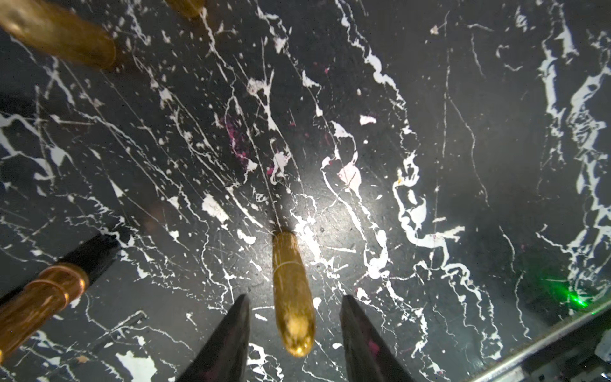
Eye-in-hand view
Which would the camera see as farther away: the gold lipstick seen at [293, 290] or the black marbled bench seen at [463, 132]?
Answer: The black marbled bench
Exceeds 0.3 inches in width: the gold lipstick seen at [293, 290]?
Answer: Yes
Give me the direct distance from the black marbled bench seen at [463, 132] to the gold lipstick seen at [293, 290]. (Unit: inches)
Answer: 5.8 inches
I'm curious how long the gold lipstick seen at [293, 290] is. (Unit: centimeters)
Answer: 7.1 centimeters
